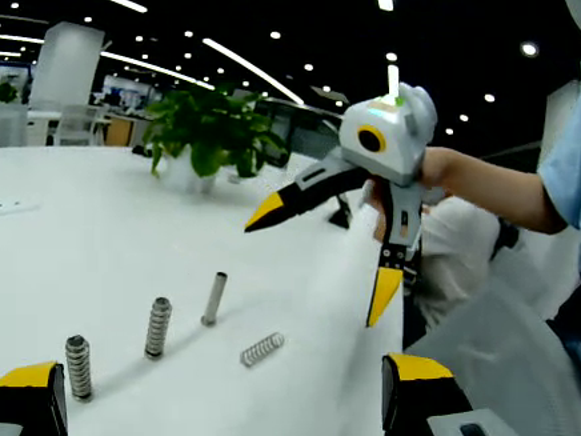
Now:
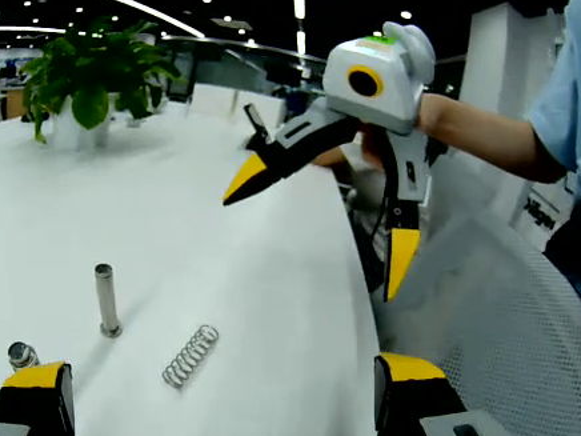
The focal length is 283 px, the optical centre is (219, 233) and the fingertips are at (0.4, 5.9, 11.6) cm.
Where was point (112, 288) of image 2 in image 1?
[221, 291]
